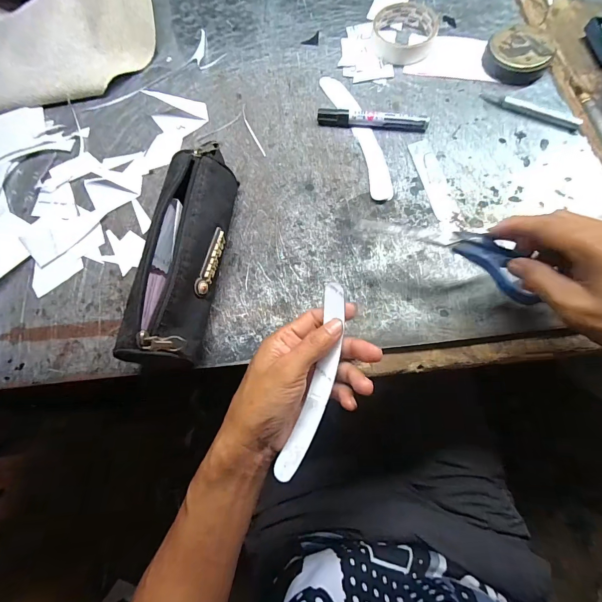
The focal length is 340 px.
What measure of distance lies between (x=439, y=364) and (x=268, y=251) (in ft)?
0.691

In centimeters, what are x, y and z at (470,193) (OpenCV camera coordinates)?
(18.9, -12.0, 38.0)

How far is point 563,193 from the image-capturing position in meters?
0.366

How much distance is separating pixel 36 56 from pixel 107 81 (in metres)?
0.125

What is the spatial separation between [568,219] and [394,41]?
368 mm

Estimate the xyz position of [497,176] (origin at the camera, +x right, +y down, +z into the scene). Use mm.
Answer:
(221, -141, 384)

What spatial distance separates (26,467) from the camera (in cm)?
119.6

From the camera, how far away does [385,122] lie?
0.409 meters

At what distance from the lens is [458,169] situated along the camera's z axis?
392 millimetres

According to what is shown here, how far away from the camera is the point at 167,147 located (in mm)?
434

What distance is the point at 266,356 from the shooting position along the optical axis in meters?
0.274

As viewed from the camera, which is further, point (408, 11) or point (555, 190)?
point (408, 11)

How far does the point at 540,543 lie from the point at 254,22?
1.536 meters

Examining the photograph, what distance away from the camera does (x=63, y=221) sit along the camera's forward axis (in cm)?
40.4

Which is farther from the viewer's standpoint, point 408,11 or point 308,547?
point 408,11

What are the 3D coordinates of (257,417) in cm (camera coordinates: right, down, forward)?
(-3.2, 8.6, 25.1)

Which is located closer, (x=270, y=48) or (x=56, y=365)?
(x=56, y=365)

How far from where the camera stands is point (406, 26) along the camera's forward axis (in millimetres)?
469

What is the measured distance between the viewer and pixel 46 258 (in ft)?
1.278

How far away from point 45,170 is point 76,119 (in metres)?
0.082

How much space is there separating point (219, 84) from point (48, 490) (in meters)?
1.532

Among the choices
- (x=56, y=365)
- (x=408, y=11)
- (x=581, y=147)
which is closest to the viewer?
(x=56, y=365)

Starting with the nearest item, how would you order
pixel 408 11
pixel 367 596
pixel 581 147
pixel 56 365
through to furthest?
1. pixel 367 596
2. pixel 56 365
3. pixel 581 147
4. pixel 408 11
